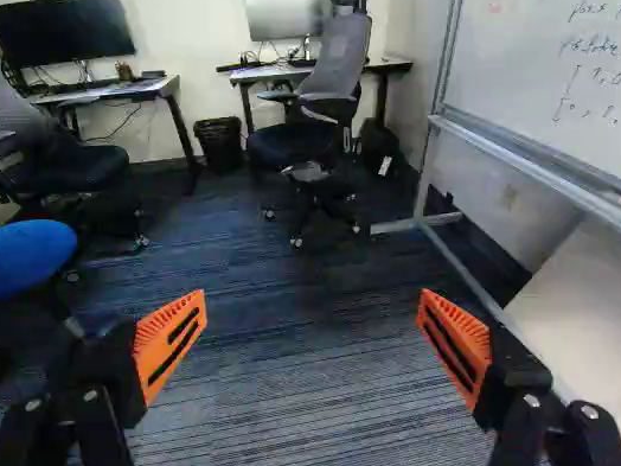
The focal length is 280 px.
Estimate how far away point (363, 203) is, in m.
1.954
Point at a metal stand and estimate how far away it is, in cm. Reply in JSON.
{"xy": [563, 173], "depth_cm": 72.9}
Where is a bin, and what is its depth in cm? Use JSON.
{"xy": [219, 144], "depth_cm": 230.4}
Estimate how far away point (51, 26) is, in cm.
180.6
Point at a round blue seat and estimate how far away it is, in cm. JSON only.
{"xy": [14, 259], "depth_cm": 78.7}
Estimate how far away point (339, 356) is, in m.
1.093
